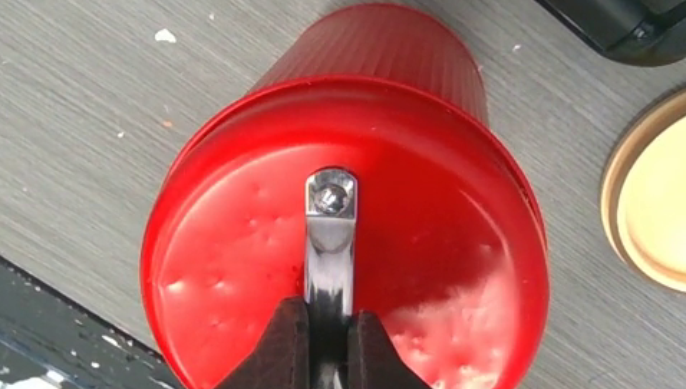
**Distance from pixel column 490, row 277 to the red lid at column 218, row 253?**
roughly 2.6 inches

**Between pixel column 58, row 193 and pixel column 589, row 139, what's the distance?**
roughly 11.7 inches

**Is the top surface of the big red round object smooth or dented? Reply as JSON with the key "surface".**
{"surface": "dented"}

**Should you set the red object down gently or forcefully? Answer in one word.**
Gently

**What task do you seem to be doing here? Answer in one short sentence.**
Moving a red container's lid by its metal handle.

